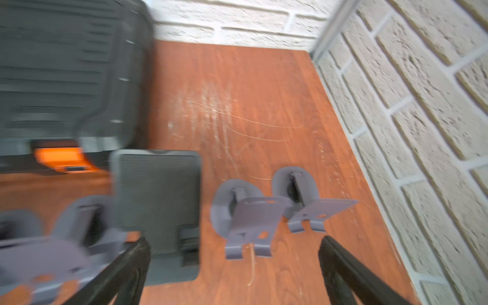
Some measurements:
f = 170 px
<question>quick one: wrist camera frame, up or down for the fingers to point at the black tool case at x=77, y=50</question>
<answer>up</answer>
<question>how much to nudge the hand left or right for the black tool case at x=77, y=50
[centimeters]</question>
<answer>20.3 to the left</answer>
<question>In the direction the gripper is pointing, how far off is the black tool case at x=77, y=50, in centimeters?</question>
<answer>18.2</answer>
